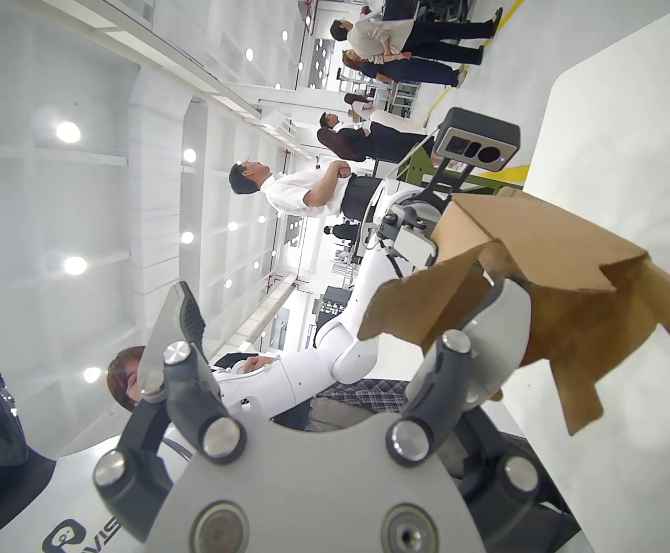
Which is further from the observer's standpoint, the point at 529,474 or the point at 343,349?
the point at 343,349

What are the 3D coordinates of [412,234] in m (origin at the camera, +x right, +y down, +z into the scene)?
(0.069, -0.023, 0.198)

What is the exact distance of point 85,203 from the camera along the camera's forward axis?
11.527ft

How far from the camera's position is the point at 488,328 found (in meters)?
0.077

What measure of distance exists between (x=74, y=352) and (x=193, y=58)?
5185mm

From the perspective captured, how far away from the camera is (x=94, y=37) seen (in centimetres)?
292.0

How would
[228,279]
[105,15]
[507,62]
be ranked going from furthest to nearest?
[228,279]
[105,15]
[507,62]

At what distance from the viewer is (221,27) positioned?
14.517 feet

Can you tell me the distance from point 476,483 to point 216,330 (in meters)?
6.620

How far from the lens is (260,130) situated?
6186 millimetres

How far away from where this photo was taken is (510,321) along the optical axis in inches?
3.03

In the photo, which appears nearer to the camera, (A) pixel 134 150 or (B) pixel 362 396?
(B) pixel 362 396

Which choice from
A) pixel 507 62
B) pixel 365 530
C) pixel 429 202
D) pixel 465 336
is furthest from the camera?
pixel 507 62

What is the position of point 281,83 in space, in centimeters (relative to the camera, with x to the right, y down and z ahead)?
(-107.9, -441.6, 597.8)

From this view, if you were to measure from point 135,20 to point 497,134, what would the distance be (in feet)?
17.381

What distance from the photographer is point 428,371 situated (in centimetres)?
7.3

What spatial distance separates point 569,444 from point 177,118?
5.775m

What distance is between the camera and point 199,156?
4.772m

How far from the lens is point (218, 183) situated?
5.283 meters

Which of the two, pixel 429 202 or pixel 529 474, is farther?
pixel 429 202

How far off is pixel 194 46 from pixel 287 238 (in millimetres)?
4426

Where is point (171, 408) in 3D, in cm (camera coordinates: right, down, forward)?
(-4.1, 3.9, 6.3)

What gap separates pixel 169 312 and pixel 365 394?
690 millimetres
